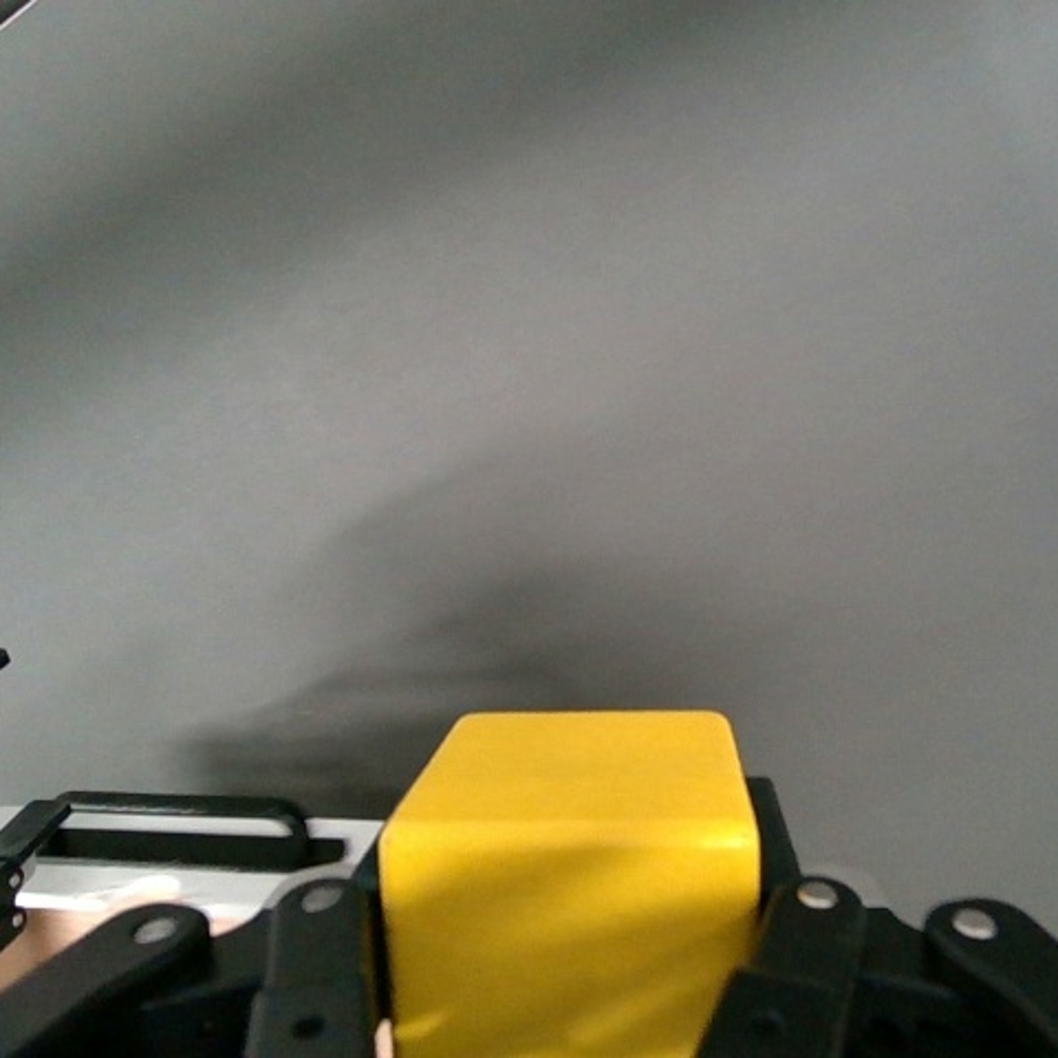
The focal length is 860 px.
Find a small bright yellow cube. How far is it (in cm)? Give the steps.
Location: (571, 854)
Edge pixels: (382, 884), (759, 884)
Size in the image = 759 - 382 = 377 px
Real size ≈ 4.9 cm
Depth = focal length * real size / size in the image = 860 * 4.9 / 377 = 11.2 cm
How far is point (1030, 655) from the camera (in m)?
0.525
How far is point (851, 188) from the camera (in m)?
0.457
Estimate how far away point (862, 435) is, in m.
0.496
